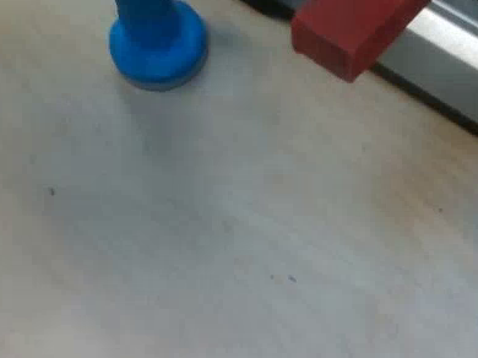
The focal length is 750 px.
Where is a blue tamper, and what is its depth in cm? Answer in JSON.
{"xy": [157, 34], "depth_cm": 37.2}
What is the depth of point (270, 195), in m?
0.364
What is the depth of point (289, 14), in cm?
40.3
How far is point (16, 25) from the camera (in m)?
0.421
